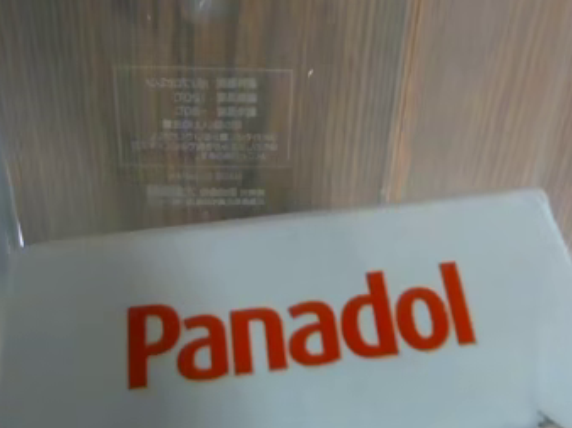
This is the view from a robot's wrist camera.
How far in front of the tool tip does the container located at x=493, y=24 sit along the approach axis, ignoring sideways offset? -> 0.085 meters
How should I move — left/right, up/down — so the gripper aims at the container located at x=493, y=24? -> 0.056 meters to the right, 0.041 meters up
